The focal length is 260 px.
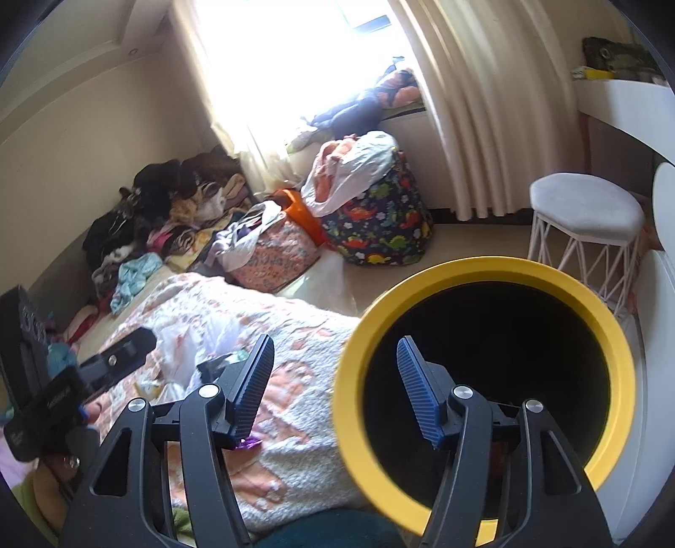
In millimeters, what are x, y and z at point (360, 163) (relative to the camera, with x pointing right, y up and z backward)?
(96, 449, -958)

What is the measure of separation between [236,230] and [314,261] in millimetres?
512

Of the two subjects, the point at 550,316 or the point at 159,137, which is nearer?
the point at 550,316

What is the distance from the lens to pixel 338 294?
4.115 ft

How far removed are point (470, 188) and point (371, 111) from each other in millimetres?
618

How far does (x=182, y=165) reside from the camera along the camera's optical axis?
146.6cm

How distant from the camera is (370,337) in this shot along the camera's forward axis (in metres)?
0.227

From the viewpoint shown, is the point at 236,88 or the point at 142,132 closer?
the point at 236,88

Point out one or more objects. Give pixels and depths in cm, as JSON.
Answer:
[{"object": "yellow-rimmed trash bin", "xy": [363, 337], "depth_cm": 22.6}]

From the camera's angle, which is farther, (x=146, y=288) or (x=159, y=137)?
(x=159, y=137)

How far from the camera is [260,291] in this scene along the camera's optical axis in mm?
1486

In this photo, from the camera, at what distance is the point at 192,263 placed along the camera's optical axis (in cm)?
153.2

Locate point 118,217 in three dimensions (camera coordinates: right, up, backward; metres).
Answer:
(-1.563, 0.426, -1.338)

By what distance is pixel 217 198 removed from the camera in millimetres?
1597

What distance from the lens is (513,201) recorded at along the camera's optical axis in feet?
3.117

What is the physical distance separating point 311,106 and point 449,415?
79.85 inches

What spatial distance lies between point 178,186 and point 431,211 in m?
1.576

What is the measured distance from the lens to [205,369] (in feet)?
0.859
